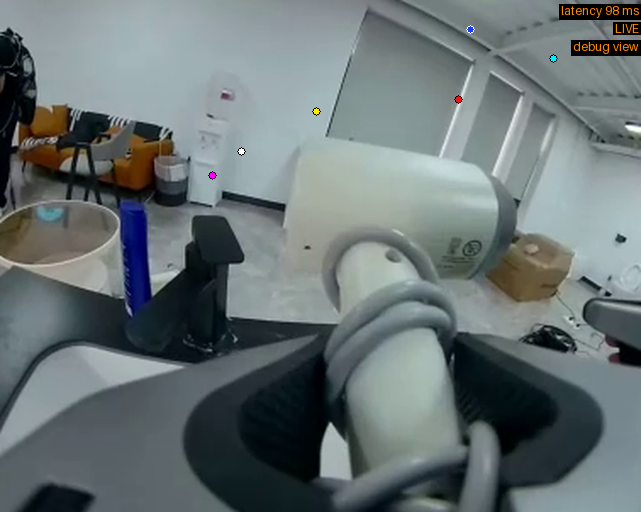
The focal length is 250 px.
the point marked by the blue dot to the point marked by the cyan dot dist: 1.14 m
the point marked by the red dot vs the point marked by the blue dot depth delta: 0.68 m
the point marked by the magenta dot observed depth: 2.41 m
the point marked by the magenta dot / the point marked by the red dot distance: 2.97 m
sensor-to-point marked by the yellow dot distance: 2.46 m
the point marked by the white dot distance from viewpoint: 2.61 m
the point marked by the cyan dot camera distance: 1.63 m
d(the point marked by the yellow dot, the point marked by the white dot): 0.89 m
